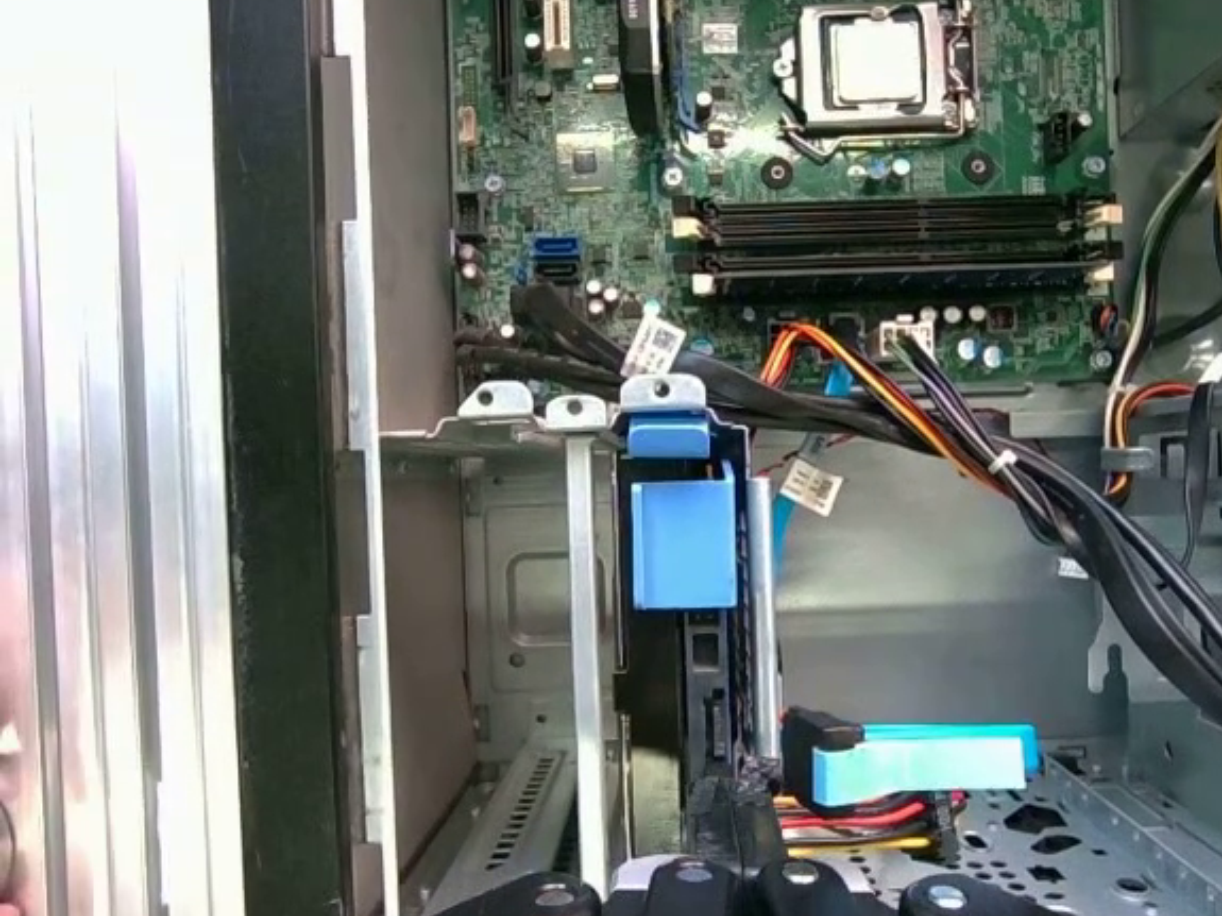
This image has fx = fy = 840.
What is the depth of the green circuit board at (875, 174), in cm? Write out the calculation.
Physical span ≈ 24.3 cm
Endpoints: (455, 174), (1108, 174)
Apparent span = 1108 - 455 = 653 px
Depth = focal length · physical span / apparent span = 840 · 24.3 / 653 = 31.3 cm
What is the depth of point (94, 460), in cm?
32.8
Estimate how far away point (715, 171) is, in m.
0.31
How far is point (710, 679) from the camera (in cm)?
17.8
